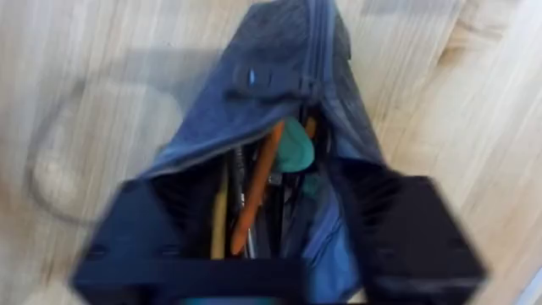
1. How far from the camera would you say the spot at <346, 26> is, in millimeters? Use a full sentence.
Looking through the camera, the spot at <346, 26> is about 235 mm away.
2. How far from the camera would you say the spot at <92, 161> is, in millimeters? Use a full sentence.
Looking through the camera, the spot at <92, 161> is about 234 mm away.
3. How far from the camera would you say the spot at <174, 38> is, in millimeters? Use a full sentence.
Looking through the camera, the spot at <174, 38> is about 220 mm away.
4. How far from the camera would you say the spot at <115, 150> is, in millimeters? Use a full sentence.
Looking through the camera, the spot at <115, 150> is about 234 mm away.
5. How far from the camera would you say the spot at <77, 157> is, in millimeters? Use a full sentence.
Looking through the camera, the spot at <77, 157> is about 232 mm away.
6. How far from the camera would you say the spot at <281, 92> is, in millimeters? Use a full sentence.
Looking through the camera, the spot at <281, 92> is about 186 mm away.
